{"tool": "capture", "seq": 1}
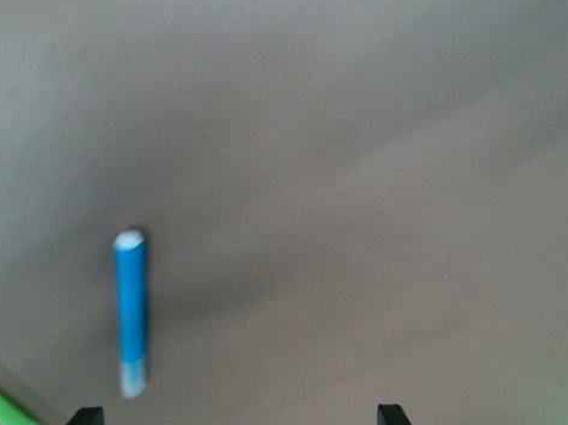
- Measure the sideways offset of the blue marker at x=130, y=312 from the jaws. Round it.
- left: 8 cm
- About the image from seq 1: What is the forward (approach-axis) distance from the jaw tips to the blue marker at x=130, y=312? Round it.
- approx. 14 cm
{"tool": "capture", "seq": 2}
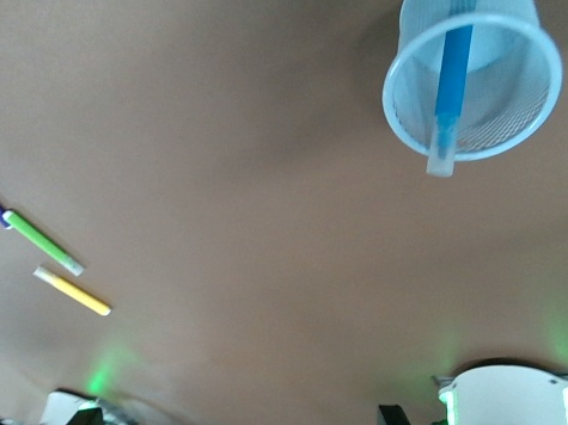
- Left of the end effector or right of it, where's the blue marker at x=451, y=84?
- right
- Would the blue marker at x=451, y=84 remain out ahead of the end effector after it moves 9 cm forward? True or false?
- true
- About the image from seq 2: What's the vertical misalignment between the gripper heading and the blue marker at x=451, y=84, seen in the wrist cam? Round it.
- up: 14 cm
